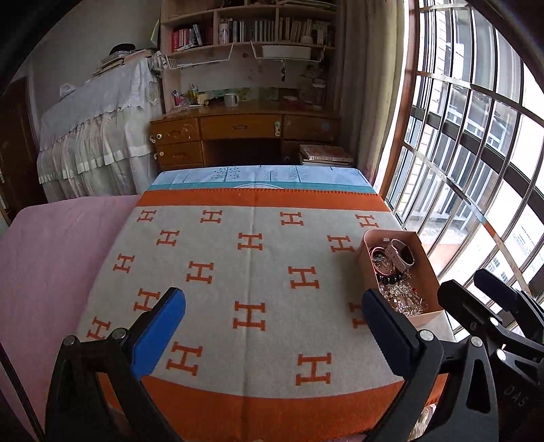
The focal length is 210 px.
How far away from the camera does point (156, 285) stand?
313 mm

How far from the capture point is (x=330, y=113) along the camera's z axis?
1066 mm

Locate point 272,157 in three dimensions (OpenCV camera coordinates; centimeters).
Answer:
(1.2, -49.0, 134.4)

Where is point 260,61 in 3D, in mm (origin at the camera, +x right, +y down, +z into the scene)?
(-80, -1297, 1209)

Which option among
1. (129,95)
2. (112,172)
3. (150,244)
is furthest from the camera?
(112,172)

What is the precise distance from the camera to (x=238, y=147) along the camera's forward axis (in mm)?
1321

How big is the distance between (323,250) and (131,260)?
377 mm

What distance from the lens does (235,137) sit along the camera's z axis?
115.6 centimetres

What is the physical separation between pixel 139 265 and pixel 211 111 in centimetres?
109.2

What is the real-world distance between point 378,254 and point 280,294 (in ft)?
0.658

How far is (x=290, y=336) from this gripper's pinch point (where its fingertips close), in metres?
0.173

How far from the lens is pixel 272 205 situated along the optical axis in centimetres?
47.7

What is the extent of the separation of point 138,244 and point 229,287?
0.233 m

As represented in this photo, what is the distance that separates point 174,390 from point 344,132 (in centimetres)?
132.8

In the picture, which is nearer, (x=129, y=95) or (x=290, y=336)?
(x=290, y=336)

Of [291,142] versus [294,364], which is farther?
[291,142]

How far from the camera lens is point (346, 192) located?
0.523 meters

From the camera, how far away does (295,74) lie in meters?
1.273

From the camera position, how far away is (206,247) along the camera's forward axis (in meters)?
0.380

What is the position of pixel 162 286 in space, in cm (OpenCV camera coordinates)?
(-18.5, 9.4, 31.3)

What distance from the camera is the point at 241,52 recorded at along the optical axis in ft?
3.782

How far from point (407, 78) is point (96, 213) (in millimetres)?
1515

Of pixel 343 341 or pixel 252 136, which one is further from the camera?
pixel 252 136

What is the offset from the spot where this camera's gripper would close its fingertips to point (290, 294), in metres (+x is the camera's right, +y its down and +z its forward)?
(0.031, 0.063, 0.181)

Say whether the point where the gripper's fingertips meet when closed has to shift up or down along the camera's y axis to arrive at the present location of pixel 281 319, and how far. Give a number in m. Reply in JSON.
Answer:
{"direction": "down", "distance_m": 0.092}

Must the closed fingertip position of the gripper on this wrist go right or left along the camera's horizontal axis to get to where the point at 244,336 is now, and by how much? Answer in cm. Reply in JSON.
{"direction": "left", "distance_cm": 3.6}

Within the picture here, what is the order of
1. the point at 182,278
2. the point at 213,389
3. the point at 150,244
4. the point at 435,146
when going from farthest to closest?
the point at 435,146 > the point at 150,244 > the point at 182,278 > the point at 213,389
